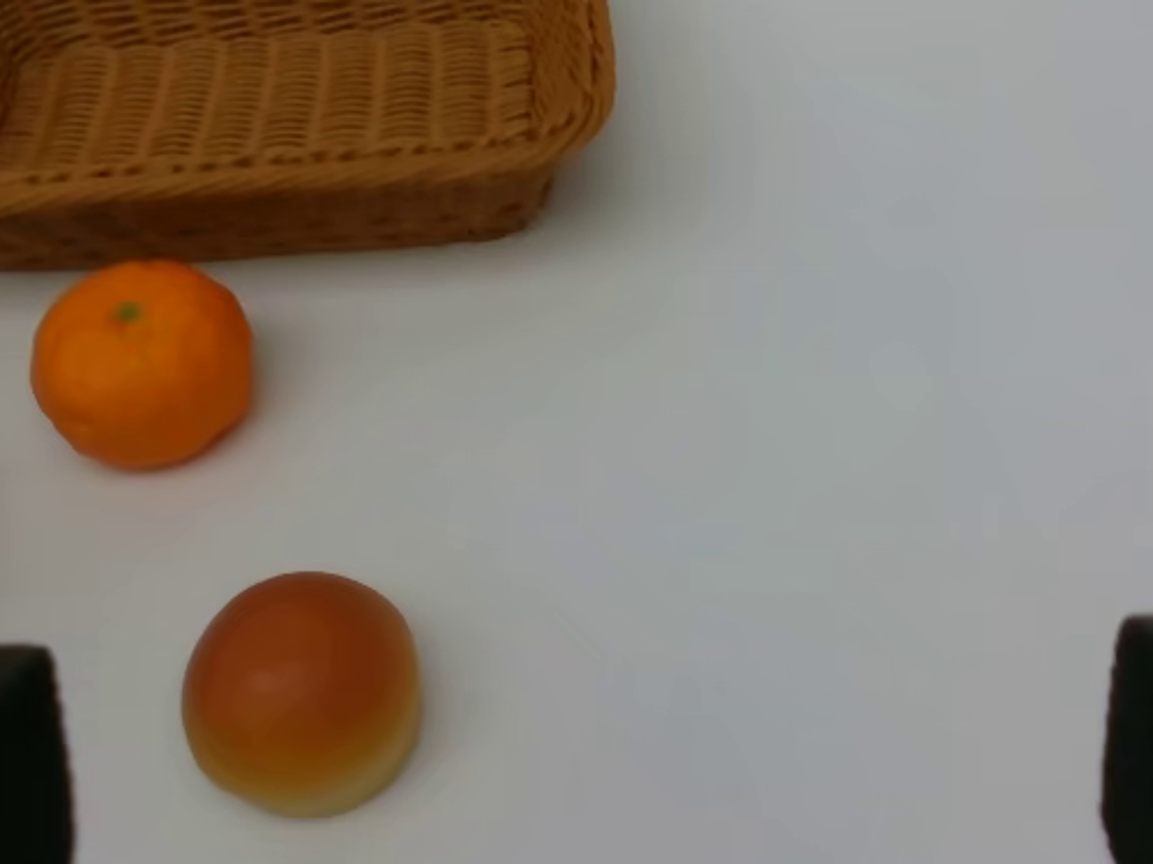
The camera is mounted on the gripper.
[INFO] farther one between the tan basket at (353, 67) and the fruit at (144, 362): The tan basket
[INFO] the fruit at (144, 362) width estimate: 0.068 metres
